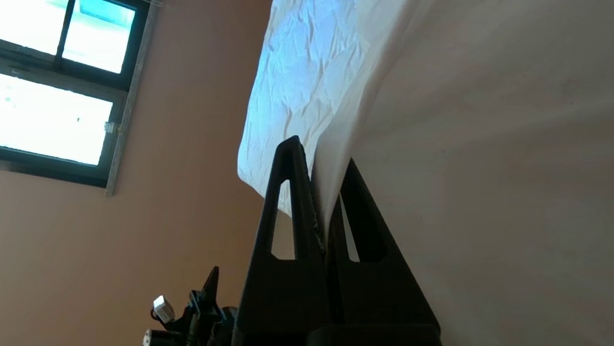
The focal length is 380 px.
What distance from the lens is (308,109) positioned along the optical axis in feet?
3.378

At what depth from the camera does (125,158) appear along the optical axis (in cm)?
212.0

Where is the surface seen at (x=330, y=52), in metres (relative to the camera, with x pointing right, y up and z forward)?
(0.060, 0.323, 1.002)

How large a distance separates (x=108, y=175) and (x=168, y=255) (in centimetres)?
60.0

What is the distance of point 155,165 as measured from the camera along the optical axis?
2193 millimetres

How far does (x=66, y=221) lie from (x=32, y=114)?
621mm

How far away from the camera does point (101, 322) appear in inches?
84.54

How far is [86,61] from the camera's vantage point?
6.653ft

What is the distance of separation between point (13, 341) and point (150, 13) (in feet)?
6.541

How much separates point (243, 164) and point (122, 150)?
1073mm

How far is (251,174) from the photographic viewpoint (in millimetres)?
1339

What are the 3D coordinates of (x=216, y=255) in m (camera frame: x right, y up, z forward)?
(-0.592, -0.527, 2.393)

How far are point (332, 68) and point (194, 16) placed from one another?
1622 millimetres

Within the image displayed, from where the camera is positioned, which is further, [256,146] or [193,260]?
[193,260]

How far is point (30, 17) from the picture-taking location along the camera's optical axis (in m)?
1.891

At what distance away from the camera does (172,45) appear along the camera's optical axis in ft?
7.122

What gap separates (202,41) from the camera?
7.360 feet

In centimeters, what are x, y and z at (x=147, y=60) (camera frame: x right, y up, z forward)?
(-93.9, 66.2, 212.3)

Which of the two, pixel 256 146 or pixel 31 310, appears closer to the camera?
pixel 256 146

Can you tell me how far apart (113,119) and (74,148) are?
0.272m
